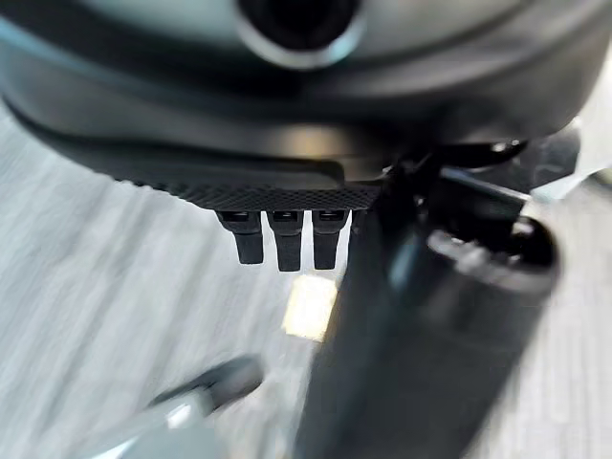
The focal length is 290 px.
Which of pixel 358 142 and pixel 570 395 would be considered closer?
pixel 358 142

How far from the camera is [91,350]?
53.0 centimetres

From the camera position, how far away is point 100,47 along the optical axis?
41 millimetres

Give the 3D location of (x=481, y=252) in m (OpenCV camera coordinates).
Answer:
(0.034, 0.003, 0.062)

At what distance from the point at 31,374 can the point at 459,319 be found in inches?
28.33

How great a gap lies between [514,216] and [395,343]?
0.131 ft

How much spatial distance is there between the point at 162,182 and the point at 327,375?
75 mm

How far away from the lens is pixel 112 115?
0.049m

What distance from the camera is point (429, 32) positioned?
40 mm

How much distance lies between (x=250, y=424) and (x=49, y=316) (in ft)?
1.383

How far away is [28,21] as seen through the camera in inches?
1.53

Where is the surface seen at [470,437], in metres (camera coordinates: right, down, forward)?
(0.038, 0.050, 0.073)

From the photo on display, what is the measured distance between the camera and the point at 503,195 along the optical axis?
0.063 meters

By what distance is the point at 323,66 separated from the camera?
43 millimetres

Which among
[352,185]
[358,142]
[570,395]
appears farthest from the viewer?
[570,395]

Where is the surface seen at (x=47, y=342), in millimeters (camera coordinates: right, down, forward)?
(-487, 182, 514)

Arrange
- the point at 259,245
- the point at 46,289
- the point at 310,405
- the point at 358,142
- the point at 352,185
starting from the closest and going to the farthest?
the point at 358,142 < the point at 352,185 < the point at 310,405 < the point at 259,245 < the point at 46,289

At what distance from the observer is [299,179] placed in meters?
0.064

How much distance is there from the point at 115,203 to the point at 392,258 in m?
0.688

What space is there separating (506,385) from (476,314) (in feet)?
0.068

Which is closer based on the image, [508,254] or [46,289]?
[508,254]

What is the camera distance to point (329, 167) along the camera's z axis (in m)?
0.061

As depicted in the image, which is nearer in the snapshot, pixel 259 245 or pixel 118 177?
pixel 118 177
